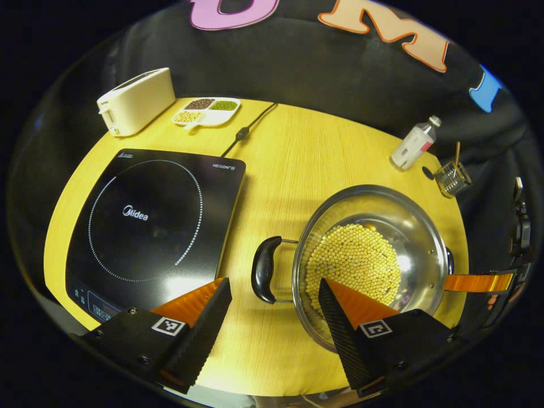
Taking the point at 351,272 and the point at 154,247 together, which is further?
the point at 351,272

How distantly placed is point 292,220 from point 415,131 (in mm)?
357

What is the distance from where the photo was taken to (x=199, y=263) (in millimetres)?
190

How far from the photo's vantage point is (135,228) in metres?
0.19

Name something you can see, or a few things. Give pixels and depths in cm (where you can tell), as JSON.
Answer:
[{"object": "white bottle", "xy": [415, 144], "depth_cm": 28.7}, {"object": "wire basket", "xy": [453, 177]}, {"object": "black induction cooktop", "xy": [151, 227], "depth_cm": 19.9}, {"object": "steel pot", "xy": [412, 227], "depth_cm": 22.9}, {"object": "cream toaster", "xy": [134, 102]}, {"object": "black handle", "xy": [263, 271], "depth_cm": 17.3}]

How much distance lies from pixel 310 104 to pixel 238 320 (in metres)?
0.57

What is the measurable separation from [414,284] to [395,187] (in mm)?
245

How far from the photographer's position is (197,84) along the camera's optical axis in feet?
1.33

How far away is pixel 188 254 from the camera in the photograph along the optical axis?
0.630ft

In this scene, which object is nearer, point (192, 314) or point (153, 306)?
point (192, 314)

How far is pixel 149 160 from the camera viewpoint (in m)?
0.25

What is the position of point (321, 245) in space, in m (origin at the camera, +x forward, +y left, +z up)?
(0.249, -0.071, -0.067)

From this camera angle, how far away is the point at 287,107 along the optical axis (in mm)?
444

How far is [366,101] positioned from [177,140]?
0.49 meters

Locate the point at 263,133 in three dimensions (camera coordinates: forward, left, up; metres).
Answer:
(0.376, 0.020, 0.179)

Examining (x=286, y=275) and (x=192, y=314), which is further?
(x=286, y=275)

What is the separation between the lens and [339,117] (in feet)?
1.47

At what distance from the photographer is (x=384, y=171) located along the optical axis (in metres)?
0.36
